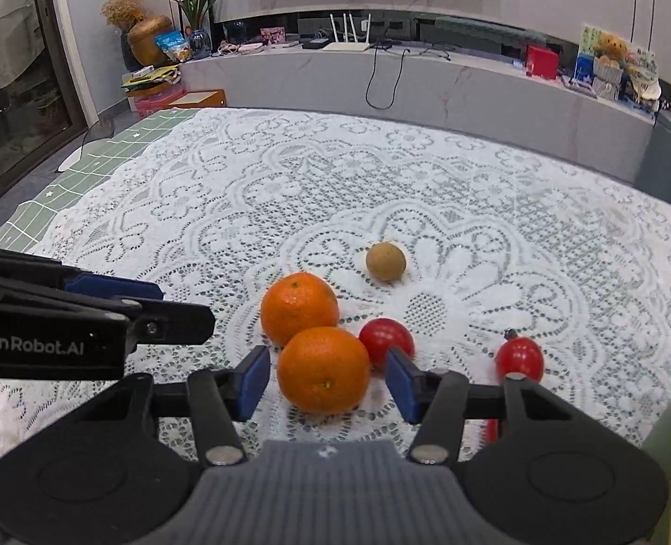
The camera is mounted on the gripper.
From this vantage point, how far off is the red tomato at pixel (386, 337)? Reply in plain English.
Maybe 18.5 cm.
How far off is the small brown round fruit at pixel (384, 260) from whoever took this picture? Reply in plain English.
About 23.6 cm.
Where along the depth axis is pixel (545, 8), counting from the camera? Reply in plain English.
Roughly 97.5 cm.
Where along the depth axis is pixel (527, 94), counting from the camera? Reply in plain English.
Its depth is about 110.7 cm.
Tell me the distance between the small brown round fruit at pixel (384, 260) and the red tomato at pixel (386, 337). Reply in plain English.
roughly 6.7 cm
